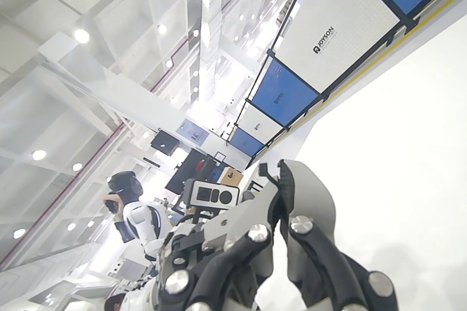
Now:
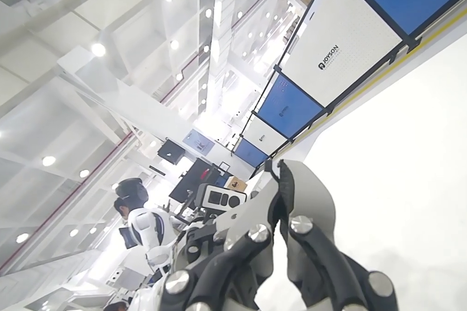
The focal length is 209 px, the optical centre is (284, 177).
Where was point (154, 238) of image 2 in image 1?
[151, 232]
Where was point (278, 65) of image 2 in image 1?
[271, 49]
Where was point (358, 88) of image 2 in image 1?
[355, 72]
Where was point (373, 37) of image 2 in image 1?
[369, 17]
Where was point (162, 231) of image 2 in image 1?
[158, 225]
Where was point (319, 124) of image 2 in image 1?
[315, 111]
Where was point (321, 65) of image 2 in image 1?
[316, 49]
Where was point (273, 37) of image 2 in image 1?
[265, 19]
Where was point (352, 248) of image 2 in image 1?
[353, 242]
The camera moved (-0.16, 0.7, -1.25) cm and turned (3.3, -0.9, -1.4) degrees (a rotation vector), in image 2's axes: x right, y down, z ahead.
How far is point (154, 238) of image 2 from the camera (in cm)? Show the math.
Same point in image 1: (151, 232)
Lens distortion: small
Without the rotation = (151, 232) rotated by (-3.3, 0.9, 1.4) degrees = (152, 241)
Parallax in y = 241 - 238 = 3 px, too small to triangulate
Depth: about 136.3 cm
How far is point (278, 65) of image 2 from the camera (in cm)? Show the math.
Same point in image 1: (271, 49)
Lens distortion: small
Without the rotation = (271, 49) rotated by (-3.3, 0.9, 1.4) degrees = (278, 65)
Parallax in x = 278 - 278 = 0 px, too small to triangulate
Depth: about 301.5 cm
